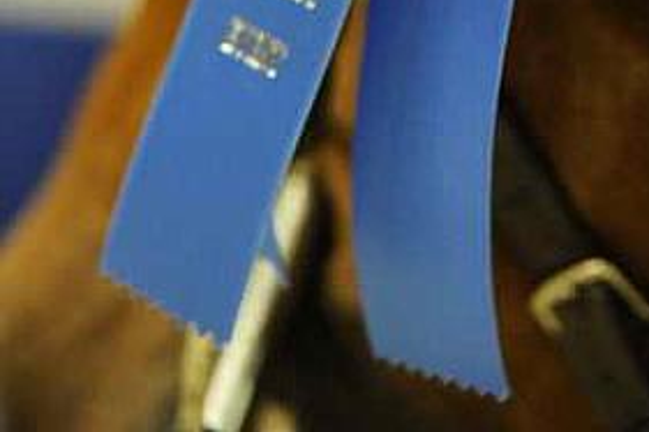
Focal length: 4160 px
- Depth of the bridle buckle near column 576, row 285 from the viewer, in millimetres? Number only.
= 1031
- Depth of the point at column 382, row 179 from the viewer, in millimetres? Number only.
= 998
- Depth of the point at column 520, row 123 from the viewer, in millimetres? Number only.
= 1042
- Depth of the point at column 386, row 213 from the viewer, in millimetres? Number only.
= 1000
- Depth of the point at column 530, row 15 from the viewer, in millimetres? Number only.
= 1031
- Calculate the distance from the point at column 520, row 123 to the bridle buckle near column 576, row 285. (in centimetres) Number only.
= 4.3
